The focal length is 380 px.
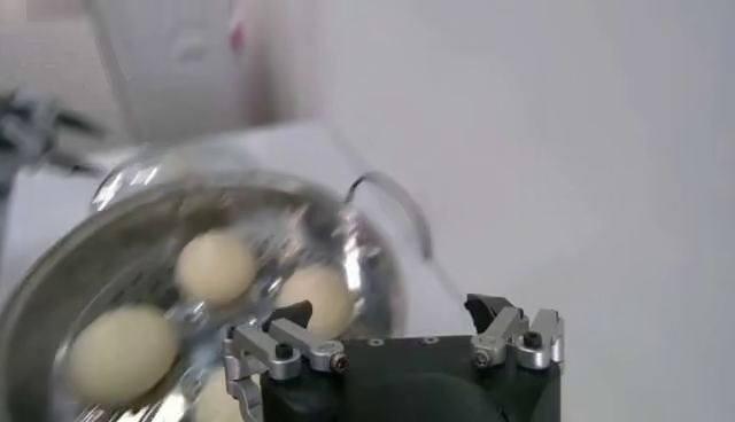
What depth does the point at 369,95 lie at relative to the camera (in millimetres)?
675

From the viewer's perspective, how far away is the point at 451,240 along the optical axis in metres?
0.57

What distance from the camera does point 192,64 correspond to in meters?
1.02

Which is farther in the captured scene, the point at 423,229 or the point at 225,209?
the point at 423,229

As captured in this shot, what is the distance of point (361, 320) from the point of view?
1.170 feet

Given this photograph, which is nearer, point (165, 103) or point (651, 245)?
point (651, 245)

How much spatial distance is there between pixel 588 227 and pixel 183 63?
3.480 ft

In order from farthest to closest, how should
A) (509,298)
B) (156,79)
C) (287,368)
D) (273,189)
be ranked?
(156,79)
(509,298)
(273,189)
(287,368)

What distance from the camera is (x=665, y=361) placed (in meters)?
0.32

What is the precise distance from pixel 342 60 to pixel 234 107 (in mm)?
545

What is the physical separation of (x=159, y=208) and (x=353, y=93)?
1.468 ft

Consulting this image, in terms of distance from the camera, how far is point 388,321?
1.070 feet

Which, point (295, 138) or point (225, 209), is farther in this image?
point (295, 138)

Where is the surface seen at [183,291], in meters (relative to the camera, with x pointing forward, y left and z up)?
(0.376, 0.188, -0.073)

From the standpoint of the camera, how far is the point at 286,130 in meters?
0.87

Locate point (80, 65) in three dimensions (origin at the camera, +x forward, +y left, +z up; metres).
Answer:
(1.005, 0.779, 0.410)

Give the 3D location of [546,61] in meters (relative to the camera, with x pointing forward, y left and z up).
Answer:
(0.346, -0.161, 0.145)

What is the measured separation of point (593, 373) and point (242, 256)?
0.38 m

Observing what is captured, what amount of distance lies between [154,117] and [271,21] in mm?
428

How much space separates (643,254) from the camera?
0.31 m

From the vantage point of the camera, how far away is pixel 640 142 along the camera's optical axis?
289mm

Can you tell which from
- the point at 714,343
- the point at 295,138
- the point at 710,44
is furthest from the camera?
the point at 295,138

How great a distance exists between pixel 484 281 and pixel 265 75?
96.5cm
